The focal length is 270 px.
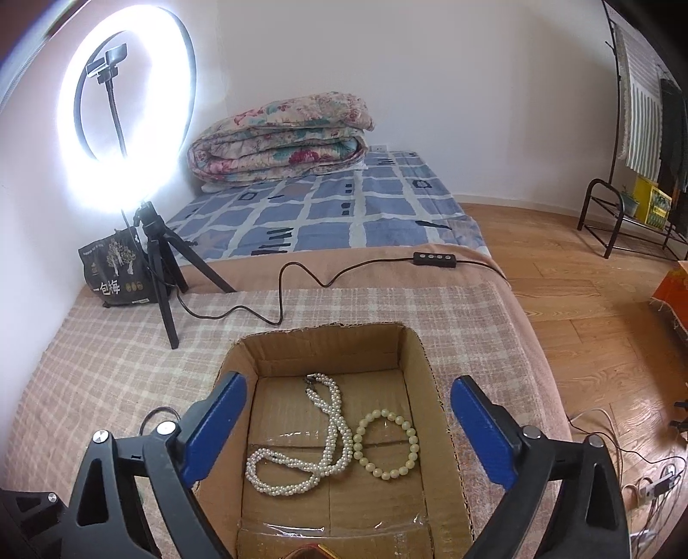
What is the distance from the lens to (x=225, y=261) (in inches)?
18.51

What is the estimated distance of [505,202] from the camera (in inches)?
53.87

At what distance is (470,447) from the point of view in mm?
188

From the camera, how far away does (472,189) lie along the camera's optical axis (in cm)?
135.9

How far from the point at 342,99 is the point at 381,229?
1.914 ft

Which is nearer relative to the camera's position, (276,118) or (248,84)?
(276,118)

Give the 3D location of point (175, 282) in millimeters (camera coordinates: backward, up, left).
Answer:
(-414, 30, 313)

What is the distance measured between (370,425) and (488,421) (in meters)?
0.165

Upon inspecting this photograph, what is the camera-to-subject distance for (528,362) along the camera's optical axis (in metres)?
0.235

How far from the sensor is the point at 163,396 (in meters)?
0.255

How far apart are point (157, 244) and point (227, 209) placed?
1.712 ft

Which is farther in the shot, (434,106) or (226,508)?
(434,106)

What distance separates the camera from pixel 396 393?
0.240 meters

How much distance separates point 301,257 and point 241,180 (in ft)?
2.364

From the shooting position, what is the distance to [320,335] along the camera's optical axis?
0.791 feet

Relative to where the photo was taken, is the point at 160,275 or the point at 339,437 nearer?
the point at 339,437

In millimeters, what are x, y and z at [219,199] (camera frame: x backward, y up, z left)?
(-875, 378, 482)
